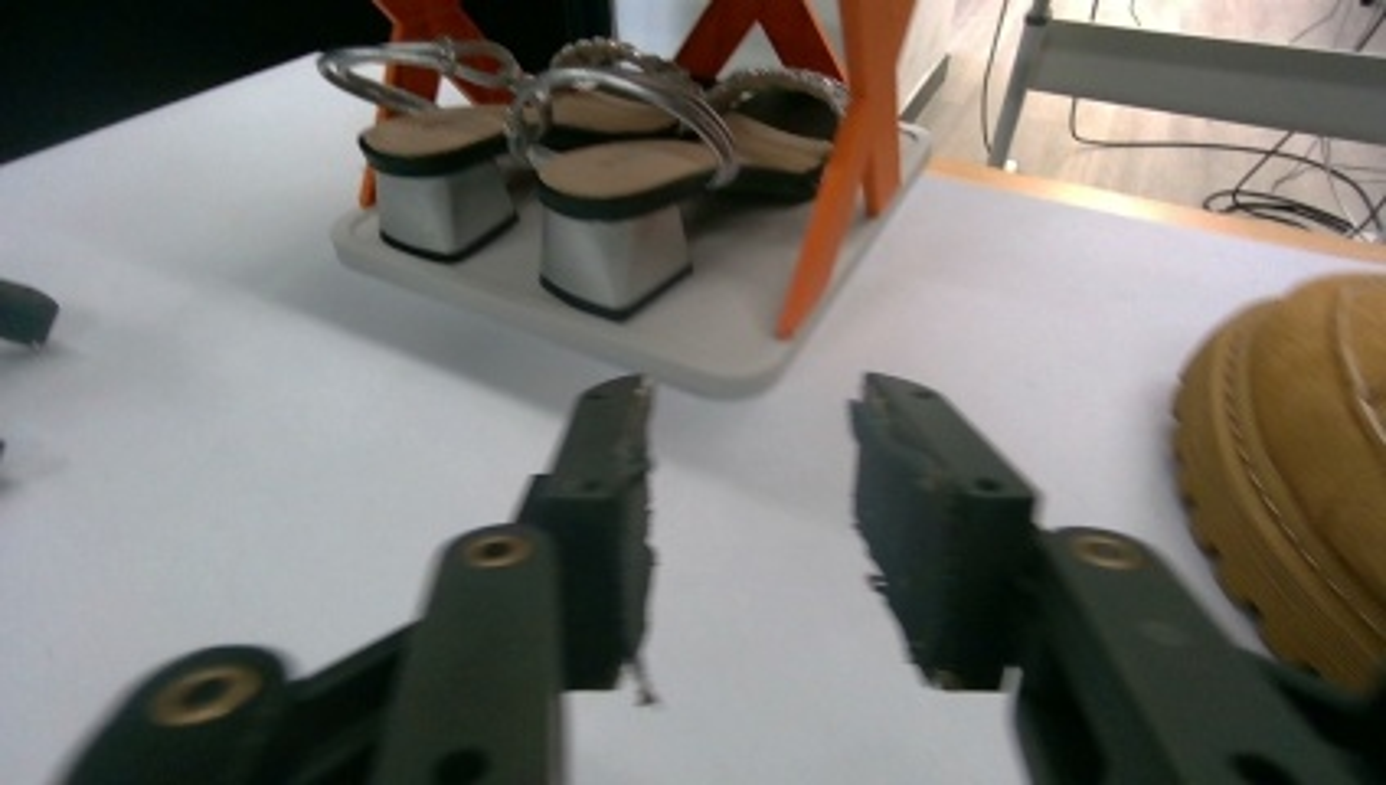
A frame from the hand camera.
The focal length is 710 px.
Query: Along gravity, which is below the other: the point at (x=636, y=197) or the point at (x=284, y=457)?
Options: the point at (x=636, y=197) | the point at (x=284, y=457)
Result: the point at (x=284, y=457)
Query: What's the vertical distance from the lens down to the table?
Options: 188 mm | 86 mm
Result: 188 mm
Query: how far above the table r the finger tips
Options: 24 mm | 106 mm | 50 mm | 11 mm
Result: 106 mm
